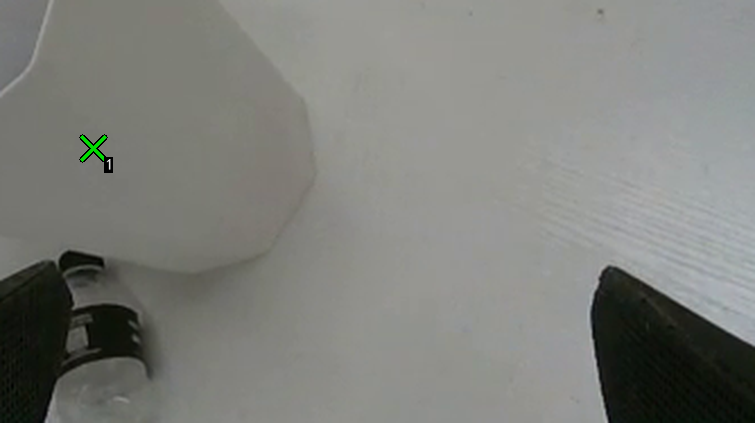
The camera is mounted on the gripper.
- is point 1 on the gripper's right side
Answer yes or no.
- No.
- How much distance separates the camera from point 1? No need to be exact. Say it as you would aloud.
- Forty-one centimetres.
